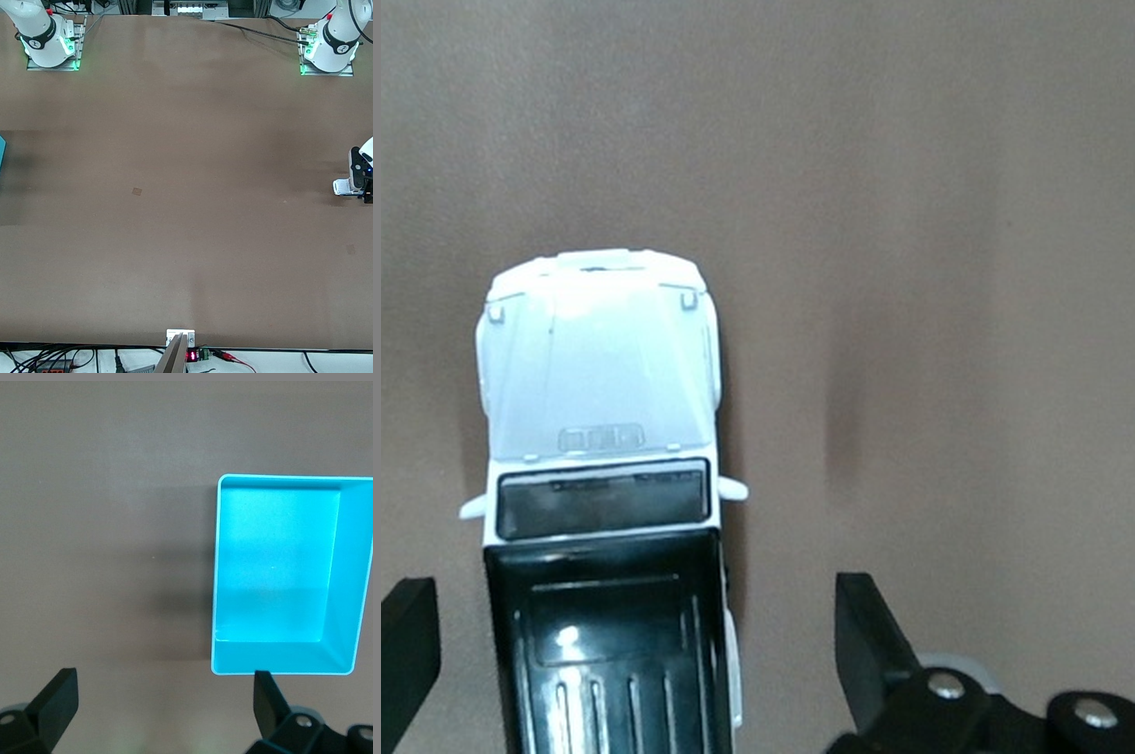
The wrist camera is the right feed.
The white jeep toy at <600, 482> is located 45 mm from the end effector's fingertips.
